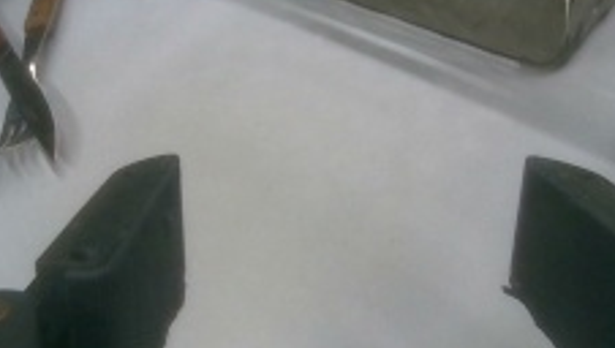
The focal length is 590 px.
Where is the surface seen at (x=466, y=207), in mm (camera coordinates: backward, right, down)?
(-195, 52, 11)

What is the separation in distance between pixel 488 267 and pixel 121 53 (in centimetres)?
20.9

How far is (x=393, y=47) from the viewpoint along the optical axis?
0.250 m

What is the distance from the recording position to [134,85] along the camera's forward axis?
277 millimetres

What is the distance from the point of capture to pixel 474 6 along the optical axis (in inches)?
8.61

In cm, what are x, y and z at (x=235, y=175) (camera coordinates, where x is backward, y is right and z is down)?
(-22.7, -2.8, 0.0)

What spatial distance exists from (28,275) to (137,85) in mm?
101

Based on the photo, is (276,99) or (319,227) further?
(276,99)

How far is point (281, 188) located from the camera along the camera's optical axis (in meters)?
0.218

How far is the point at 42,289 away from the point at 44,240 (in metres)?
0.178

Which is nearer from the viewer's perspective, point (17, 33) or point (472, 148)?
point (472, 148)

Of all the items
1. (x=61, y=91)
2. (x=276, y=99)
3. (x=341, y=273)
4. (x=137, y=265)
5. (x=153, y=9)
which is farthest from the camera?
(x=153, y=9)

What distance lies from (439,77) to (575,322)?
6.29 inches

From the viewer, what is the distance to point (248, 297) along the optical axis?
0.635ft

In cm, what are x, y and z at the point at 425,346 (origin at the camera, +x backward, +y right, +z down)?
(-17.1, 3.4, 4.9)

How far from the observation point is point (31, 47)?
1.019ft

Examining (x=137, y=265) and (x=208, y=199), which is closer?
(x=137, y=265)

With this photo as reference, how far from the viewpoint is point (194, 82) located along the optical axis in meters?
0.267

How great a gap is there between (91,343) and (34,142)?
8.92 inches

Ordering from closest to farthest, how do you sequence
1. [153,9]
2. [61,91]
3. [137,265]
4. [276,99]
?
[137,265]
[276,99]
[61,91]
[153,9]

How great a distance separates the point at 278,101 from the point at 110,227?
0.574ft

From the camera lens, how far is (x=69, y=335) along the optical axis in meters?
0.067

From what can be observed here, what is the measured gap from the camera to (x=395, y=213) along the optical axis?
0.199 metres
